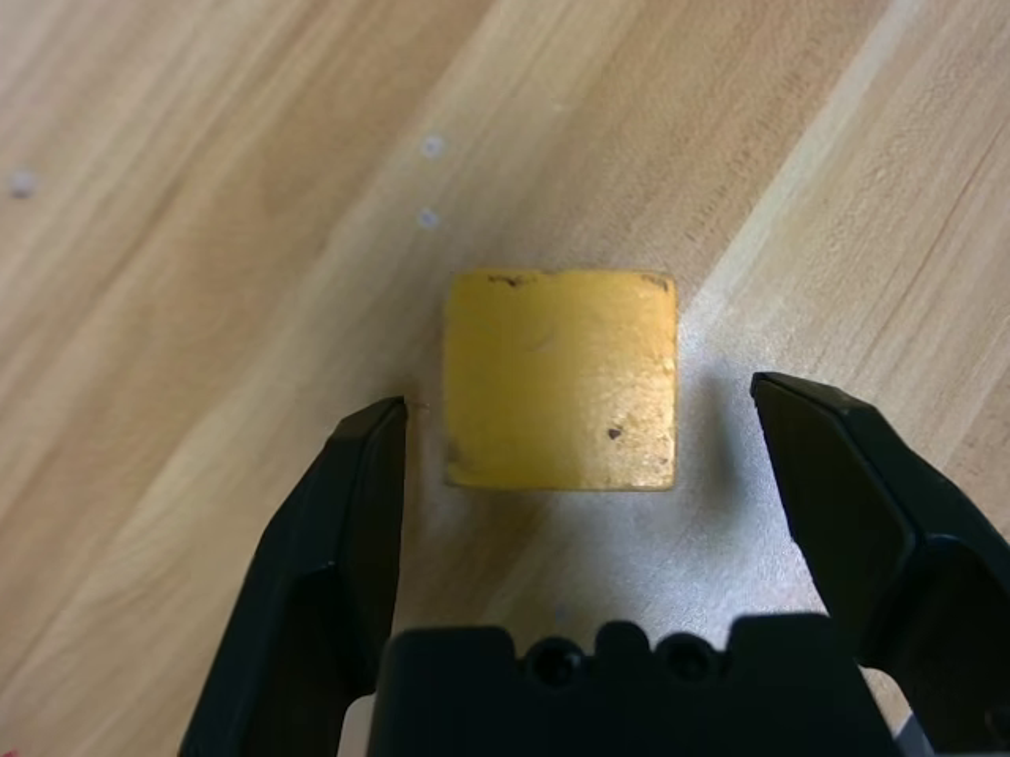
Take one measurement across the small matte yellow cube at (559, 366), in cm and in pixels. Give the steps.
Actual span ≈ 4.2 cm
Edge pixels: (559, 272), (559, 491)
Apparent span = 491 - 272 = 219 px
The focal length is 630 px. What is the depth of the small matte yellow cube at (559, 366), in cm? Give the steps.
Depth = focal length × actual span / apparent span = 630 × 4.2 / 219 = 12.1 cm
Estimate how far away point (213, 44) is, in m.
0.150
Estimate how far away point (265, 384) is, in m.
0.145
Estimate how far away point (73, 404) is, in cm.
14.6
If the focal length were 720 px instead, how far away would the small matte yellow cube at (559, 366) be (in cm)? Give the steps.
Depth = focal length × actual span / apparent span = 720 × 4.2 / 219 = 13.8 cm
